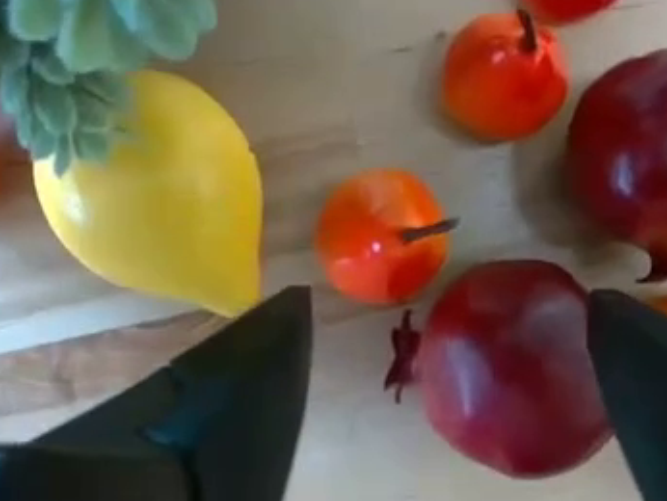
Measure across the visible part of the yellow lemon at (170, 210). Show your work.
True size ≈ 4.3 cm
Edges: (97, 274), (248, 144)
Size in pixels = √((248 - 97)² + (274 - 144)²) = 199 px
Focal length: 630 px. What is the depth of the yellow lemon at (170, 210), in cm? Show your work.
Distance from the camera = focal length × true size / size in pixels = 630 × 4.3 / 199 = 13.6 cm
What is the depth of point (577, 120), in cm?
15.4
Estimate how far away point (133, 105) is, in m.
0.128
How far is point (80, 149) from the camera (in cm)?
9.9
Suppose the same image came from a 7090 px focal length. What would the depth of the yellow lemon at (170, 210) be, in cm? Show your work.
Distance from the camera = focal length × true size / size in pixels = 7090 × 4.3 / 199 = 153.2 cm
